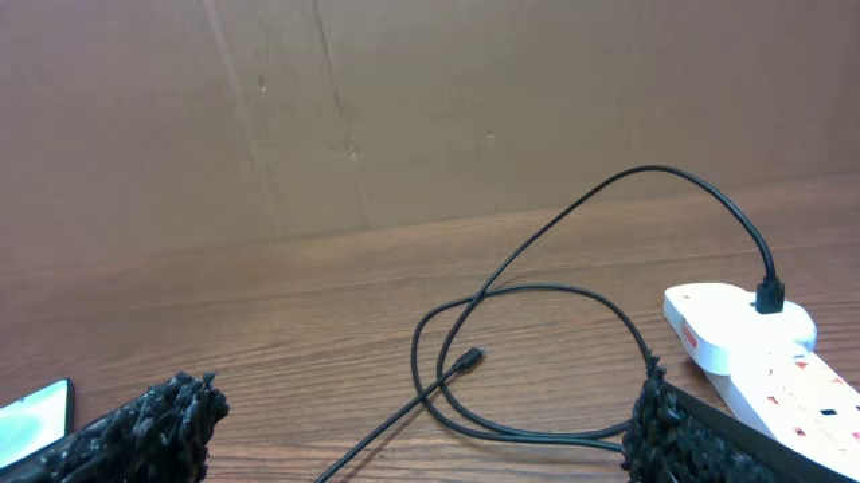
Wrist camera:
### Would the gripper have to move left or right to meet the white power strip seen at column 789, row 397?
right

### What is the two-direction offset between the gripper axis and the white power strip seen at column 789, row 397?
21.4 centimeters right, 12.0 centimeters down

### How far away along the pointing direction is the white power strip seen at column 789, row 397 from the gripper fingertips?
12.3 centimeters

